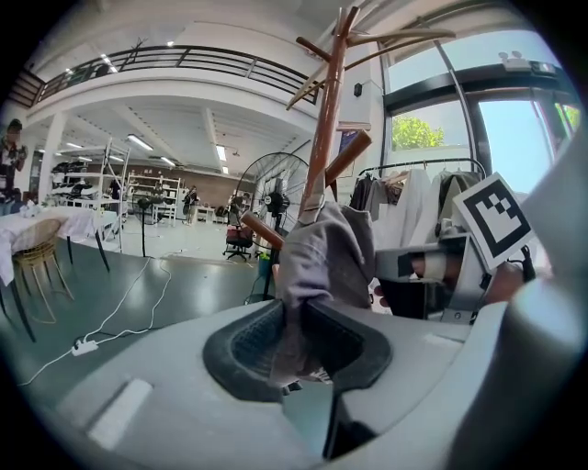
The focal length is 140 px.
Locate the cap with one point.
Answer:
(317, 262)

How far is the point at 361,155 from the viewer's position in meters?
1.224

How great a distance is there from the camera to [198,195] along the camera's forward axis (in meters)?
4.516

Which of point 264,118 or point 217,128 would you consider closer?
point 264,118

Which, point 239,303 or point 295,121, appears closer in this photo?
point 239,303

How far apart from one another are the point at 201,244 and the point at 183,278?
213.4 centimetres

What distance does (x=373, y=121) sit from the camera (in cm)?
113.4

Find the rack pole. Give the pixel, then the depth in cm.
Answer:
[328,119], 16.9 cm

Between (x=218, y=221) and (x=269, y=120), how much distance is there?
166.50 inches

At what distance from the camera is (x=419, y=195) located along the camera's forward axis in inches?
22.53

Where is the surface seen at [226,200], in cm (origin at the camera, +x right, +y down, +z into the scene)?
(-258.0, -129.8, 494.2)

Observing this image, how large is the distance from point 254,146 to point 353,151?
13.003ft

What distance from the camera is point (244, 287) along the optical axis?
1586 mm

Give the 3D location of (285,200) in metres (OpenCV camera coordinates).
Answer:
(-0.068, -0.270, 1.086)

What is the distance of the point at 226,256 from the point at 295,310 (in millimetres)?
3214

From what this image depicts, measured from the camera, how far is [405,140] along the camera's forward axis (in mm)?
1093

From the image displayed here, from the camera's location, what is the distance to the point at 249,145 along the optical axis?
3184 mm

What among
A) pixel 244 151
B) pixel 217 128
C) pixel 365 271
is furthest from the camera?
pixel 244 151

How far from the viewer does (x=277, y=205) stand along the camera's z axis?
1.049 meters
